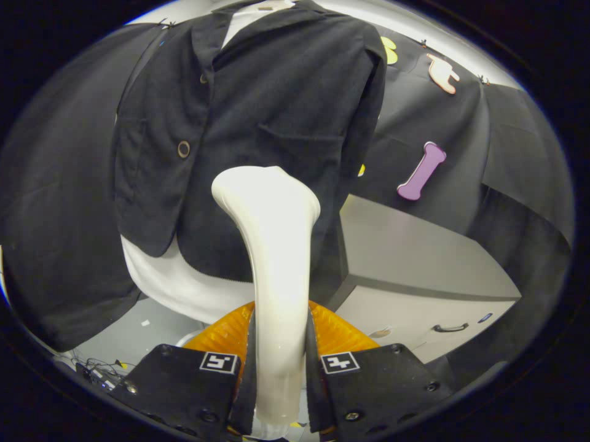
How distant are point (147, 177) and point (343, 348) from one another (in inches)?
12.15

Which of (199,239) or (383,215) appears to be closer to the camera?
(199,239)

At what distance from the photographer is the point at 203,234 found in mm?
241

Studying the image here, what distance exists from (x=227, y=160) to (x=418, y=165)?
2.462ft

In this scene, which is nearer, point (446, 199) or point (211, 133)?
point (211, 133)

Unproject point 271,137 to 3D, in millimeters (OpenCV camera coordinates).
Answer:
(-26, -109, 206)

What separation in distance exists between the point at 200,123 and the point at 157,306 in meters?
1.350

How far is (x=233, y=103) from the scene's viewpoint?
190 mm

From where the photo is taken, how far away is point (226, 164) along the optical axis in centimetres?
21.6

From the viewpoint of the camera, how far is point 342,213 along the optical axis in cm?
32.9

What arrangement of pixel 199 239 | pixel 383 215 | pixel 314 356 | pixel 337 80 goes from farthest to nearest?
pixel 383 215 → pixel 199 239 → pixel 337 80 → pixel 314 356

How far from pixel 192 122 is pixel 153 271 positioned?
290 mm

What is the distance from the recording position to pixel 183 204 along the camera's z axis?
0.747 ft

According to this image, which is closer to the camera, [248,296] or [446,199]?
[248,296]

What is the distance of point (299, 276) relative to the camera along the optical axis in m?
0.122

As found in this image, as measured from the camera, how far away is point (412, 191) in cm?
72.6

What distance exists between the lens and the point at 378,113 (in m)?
0.229

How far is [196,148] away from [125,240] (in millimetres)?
251

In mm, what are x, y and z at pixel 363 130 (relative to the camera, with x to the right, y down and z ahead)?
(97, -144, 236)

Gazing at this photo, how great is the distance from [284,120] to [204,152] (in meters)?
0.104

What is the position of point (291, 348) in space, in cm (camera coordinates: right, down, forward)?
(-0.1, 8.3, 8.9)

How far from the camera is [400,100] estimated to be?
51.5 centimetres

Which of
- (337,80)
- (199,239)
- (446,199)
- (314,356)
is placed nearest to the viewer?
(314,356)
